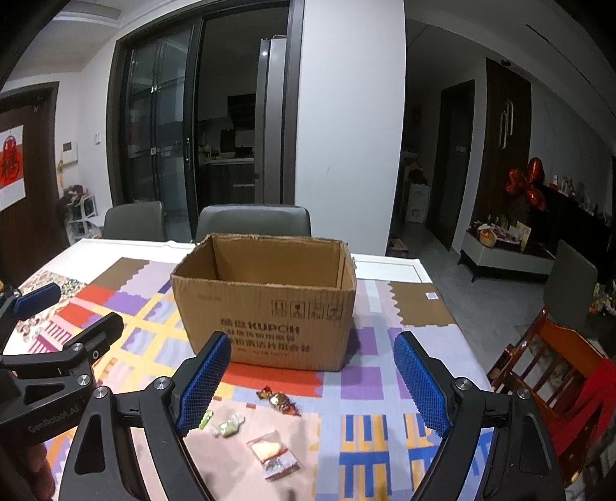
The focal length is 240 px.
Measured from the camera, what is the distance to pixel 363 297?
504 millimetres

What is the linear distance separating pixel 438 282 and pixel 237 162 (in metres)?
3.055

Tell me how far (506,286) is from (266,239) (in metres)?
2.632

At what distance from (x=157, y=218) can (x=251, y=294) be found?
2.649 ft

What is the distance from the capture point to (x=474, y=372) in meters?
0.300

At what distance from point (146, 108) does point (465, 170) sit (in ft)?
10.269

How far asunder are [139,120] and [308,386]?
6.788 ft

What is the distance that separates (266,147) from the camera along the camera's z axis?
58.34 inches

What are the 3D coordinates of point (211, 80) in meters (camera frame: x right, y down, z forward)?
(-1.504, -2.686, 2.837)

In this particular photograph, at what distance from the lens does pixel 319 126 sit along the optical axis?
1.223 m

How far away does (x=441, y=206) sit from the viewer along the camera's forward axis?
111.74 inches

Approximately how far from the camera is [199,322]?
29.3 cm

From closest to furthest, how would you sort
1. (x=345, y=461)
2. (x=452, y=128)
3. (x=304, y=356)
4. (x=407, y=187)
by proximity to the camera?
(x=345, y=461) → (x=304, y=356) → (x=452, y=128) → (x=407, y=187)

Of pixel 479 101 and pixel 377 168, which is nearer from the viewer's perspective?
pixel 377 168

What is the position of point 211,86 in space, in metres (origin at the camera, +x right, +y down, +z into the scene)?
(-1.497, -2.577, 2.880)

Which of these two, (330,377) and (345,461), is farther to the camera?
(330,377)

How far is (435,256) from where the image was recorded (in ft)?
7.901

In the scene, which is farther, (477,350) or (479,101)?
(479,101)

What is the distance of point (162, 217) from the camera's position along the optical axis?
840 millimetres

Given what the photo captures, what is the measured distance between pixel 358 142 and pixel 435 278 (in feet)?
4.772

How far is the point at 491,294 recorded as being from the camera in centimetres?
174.6

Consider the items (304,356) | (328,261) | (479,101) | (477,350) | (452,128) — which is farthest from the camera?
(452,128)

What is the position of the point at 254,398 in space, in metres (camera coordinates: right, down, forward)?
(-0.075, 0.201, 0.279)
